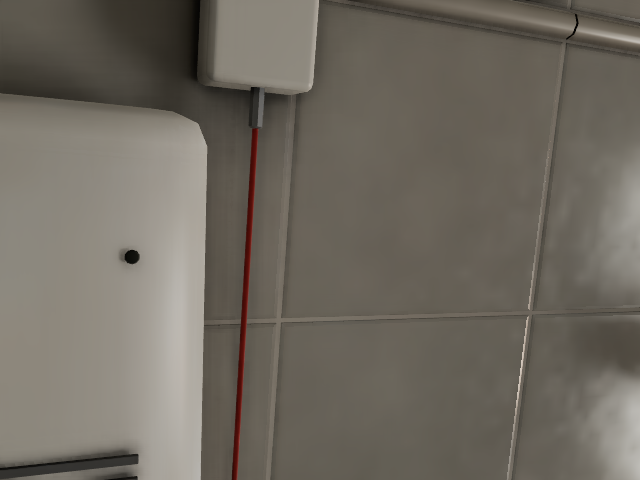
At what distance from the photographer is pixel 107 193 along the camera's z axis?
0.239m

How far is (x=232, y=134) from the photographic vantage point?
14.19 inches

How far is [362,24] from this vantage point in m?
0.379

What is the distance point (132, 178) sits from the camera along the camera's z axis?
0.795 feet

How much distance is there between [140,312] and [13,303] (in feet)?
0.154

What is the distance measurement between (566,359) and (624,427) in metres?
0.097

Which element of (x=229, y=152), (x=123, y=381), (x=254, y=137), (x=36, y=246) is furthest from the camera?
(x=229, y=152)

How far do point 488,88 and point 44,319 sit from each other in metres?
0.317

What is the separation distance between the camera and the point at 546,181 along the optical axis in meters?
0.450

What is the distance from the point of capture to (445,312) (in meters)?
0.435

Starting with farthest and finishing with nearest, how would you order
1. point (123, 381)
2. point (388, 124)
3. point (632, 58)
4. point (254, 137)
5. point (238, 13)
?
1. point (632, 58)
2. point (388, 124)
3. point (254, 137)
4. point (238, 13)
5. point (123, 381)

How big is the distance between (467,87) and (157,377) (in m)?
0.279

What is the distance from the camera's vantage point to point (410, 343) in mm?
428

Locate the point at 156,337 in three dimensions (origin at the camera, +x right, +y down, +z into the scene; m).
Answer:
(-0.069, 0.041, 0.257)

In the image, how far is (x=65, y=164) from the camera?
23.1 centimetres

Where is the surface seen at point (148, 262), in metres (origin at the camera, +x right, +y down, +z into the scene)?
(-0.070, 0.009, 0.251)

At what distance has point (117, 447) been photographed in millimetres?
254

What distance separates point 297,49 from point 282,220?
0.104 metres

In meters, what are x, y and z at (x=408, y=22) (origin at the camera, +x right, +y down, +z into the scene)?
(0.056, -0.139, 0.390)

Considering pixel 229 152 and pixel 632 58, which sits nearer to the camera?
pixel 229 152

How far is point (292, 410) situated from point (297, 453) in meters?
0.031

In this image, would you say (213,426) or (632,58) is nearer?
(213,426)

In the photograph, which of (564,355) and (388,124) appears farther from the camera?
(564,355)
